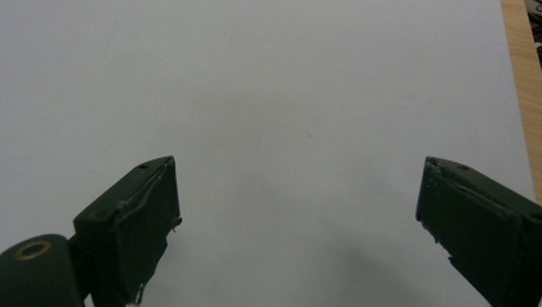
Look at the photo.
Does the spot at <269, 193> appear deeper in the image than the spot at <306, 295>? True or false?
true

Between the spot at <100, 290> and the spot at <284, 291>, which is at greater depth? Answer in a sentence.
The spot at <284, 291> is deeper.

how far is it the spot at <100, 290> to the spot at <190, 73>
Tell me briefly.
approx 5.2 in

How much distance separates the camera from the spot at <8, 92>? Answer in a sentence.
It's about 6.1 in away.

What distance is the spot at <190, 73> from the camera at? Answer in a sentence.
The depth is 6.7 in.

The spot at <15, 44> closer than 20 in to the lens? True or false?
true

Measure the straight-line distance from the spot at <15, 44> to the spot at <269, 193>. Answer in a sentence.
I'd say 7.2 in.

